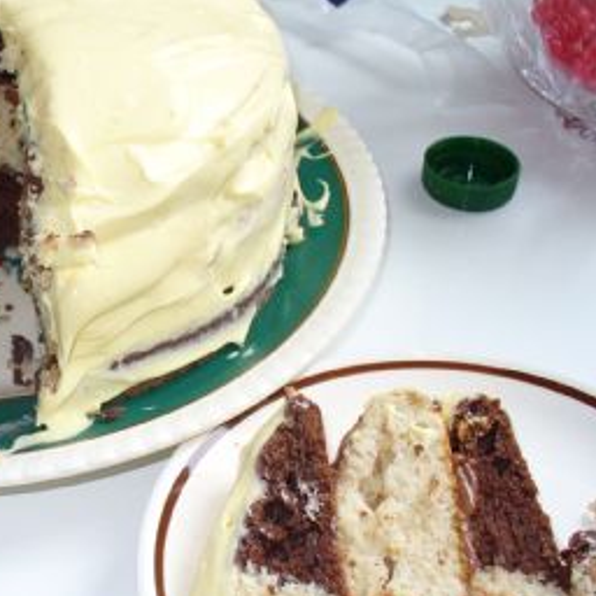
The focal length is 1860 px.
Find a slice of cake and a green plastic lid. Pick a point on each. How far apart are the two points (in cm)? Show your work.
Slice of cake: at (406, 569), depth: about 56.2 cm
Green plastic lid: at (471, 173), depth: about 74.6 cm
Gap across the image: about 14.9 cm
Depth gap = 74.6 - 56.2 = 18.4 cm
Distance = sqrt(gap across the image^2 + depth gap^2) = sqrt(14.9^2 + 18.4^2) = 23.7 cm
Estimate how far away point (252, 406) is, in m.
0.618
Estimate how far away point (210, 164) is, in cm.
62.9
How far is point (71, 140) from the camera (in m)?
0.624
